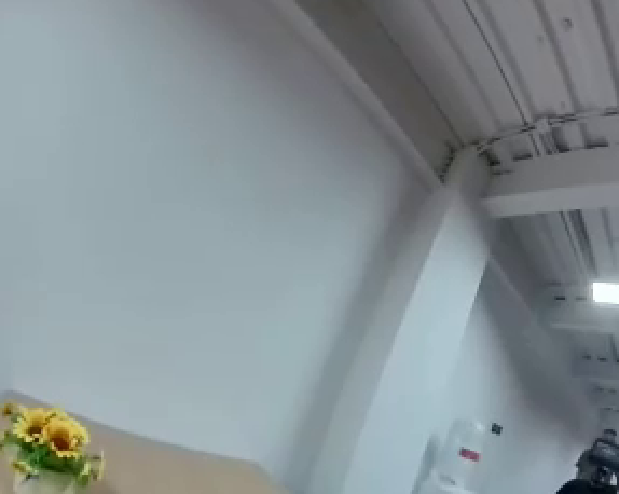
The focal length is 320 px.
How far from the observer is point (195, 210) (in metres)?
1.413

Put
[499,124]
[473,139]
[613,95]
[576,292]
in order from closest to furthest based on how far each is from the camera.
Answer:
[613,95]
[499,124]
[473,139]
[576,292]

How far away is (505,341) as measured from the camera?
251.1 cm

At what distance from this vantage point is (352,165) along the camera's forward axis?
1.825m

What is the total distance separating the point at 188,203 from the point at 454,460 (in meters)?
1.899

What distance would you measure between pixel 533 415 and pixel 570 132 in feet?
9.732

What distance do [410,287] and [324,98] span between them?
1.071m

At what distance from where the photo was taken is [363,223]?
181.9 cm

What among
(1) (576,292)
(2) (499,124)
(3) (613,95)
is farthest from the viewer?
(1) (576,292)

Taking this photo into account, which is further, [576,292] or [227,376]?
[576,292]

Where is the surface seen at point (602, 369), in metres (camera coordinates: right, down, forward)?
(3.786, 1.451, 2.901)

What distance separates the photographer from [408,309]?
1594 millimetres

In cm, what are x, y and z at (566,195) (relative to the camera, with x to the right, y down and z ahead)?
(143.7, -42.0, 159.0)

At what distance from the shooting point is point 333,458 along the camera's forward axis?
1372 millimetres

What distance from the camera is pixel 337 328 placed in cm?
164.8

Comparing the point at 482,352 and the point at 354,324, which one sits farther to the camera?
the point at 482,352

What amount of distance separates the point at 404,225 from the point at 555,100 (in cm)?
115.4

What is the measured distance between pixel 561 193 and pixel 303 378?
5.877ft

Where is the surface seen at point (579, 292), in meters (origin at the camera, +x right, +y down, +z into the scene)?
(2.707, 0.305, 2.596)

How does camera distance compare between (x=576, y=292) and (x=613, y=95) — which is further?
(x=576, y=292)

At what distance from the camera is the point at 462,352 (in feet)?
7.165

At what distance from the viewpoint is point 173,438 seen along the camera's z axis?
3.964 feet

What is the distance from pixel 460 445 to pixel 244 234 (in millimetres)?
1654
